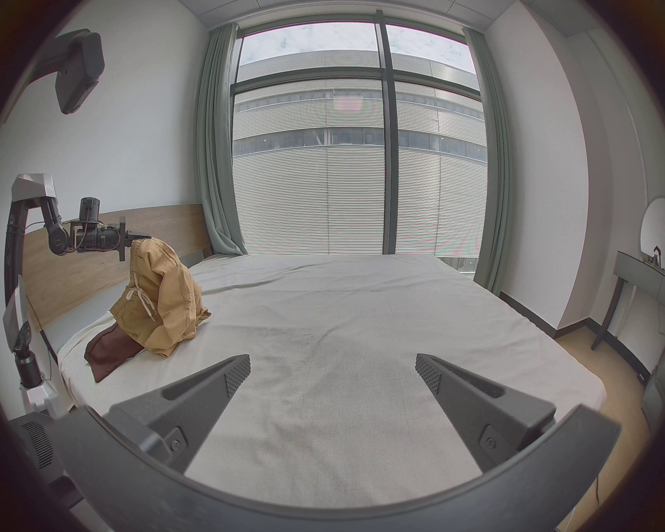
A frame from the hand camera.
[request] Compare the depth of the point at column 237, row 145 and the point at column 274, row 313. Which is farther?
[reply] The point at column 237, row 145
[request] What's the length of the vector from the point at column 377, row 215 to the point at column 392, row 259? Use m.
[reply] 0.446 meters
[request] Has the point at column 222, row 267 got more than 2.6 meters of space between it and the camera? Yes or no?
[reply] No
[request] If I'm looking through this camera, how far away is the point at column 377, row 215? Use m.
[reply] 1.484 meters
[request] Find out if the point at column 406, row 331 is farther than 0.4 meters from the camera
Yes or no?
[reply] Yes
[request] How far is the point at column 392, row 259 from where the picture was taken? Use m.
[reply] 1.276 meters
